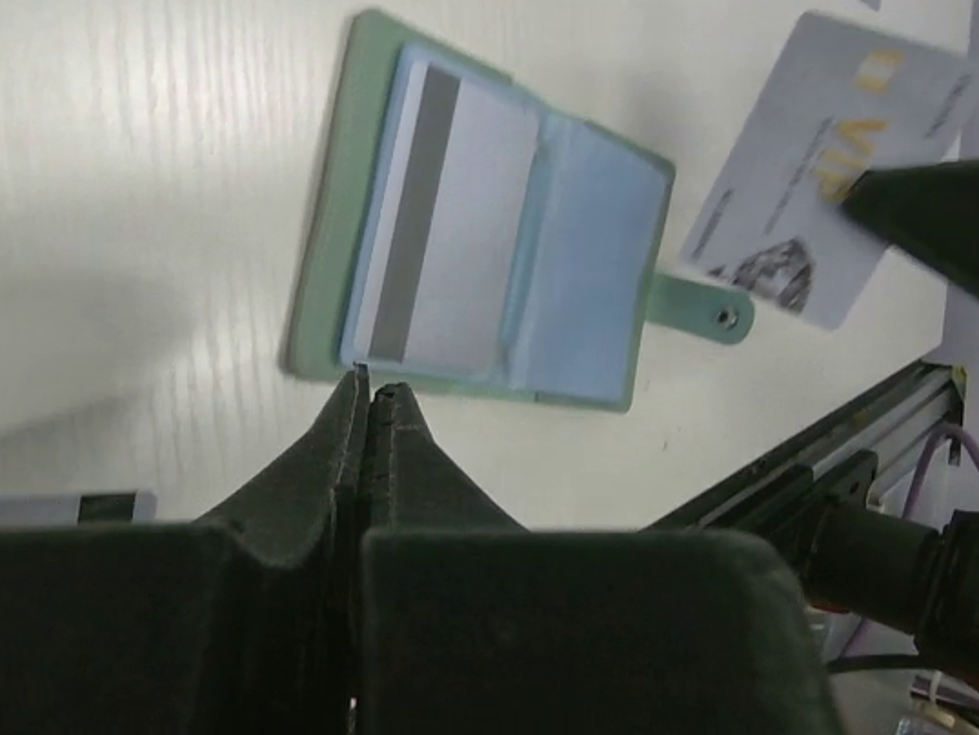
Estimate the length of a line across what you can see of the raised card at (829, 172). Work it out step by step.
Physical span ≈ 8.3 cm
Endpoints: (764, 299), (899, 37)
Span in pixels = sqrt((899 - 764)^2 + (299 - 37)^2) = 295 px
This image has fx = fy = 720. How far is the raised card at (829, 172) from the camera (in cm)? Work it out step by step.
Depth = focal length * physical span / span in pixels = 720 * 8.3 / 295 = 20.3 cm
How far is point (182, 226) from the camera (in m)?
0.170
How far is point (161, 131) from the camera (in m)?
0.164
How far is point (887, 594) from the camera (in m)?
0.391
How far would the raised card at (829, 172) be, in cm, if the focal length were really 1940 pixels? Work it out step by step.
Depth = focal length * physical span / span in pixels = 1940 * 8.3 / 295 = 54.6 cm
